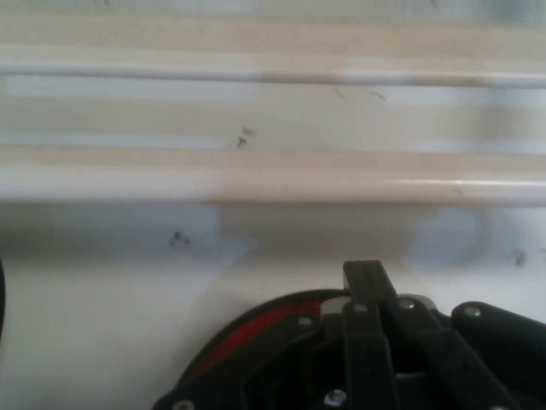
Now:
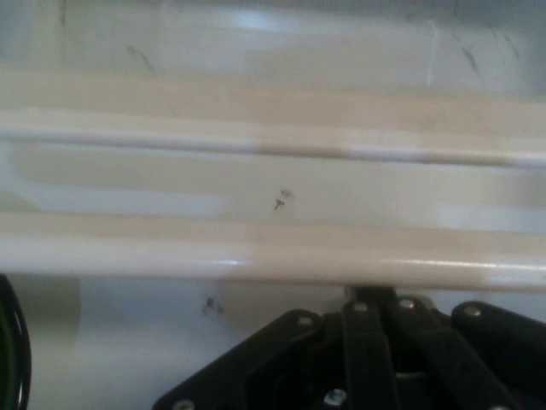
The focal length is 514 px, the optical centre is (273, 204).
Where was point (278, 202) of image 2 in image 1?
[241, 139]
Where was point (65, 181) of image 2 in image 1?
[35, 125]
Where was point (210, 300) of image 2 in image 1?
[177, 233]
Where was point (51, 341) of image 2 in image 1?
[30, 274]
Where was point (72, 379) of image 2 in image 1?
[50, 308]
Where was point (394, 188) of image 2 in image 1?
[354, 124]
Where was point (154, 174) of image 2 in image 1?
[121, 117]
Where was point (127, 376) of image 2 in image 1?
[102, 303]
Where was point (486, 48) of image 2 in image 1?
out of view
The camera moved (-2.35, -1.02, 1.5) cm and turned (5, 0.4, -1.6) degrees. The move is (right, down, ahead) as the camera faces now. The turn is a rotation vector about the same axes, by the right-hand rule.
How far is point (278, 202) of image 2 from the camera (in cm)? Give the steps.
Match in image 1: (241, 139)
Lens distortion: small
Corrected for the turn = (241, 139) rotated by (-5, -0.4, 1.6) degrees = (239, 183)
Parallax in x = 239 - 278 = -39 px
Pixels from centre = 239 - 273 = -34 px
Depth = (focal length * move right - pixels from centre * move ahead) / parallax = (514 * (-2.35) - (-34) * 1.5) / (-39) = (-1207.9 - (-51)) / (-39) = -1156.9 / (-39) = 29.7 cm
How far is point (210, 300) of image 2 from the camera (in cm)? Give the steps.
Match in image 1: (177, 233)
Lens distortion: small
Corrected for the turn = (177, 233) rotated by (-5, -0.4, 1.6) degrees = (171, 276)
Parallax in x = 171 - 210 = -39 px
Pixels from centre = 171 - 273 = -102 px
Depth = (focal length * move right - pixels from centre * move ahead) / parallax = (514 * (-2.35) - (-102) * 1.5) / (-39) = (-1207.9 - (-153)) / (-39) = -1054.9 / (-39) = 27.0 cm
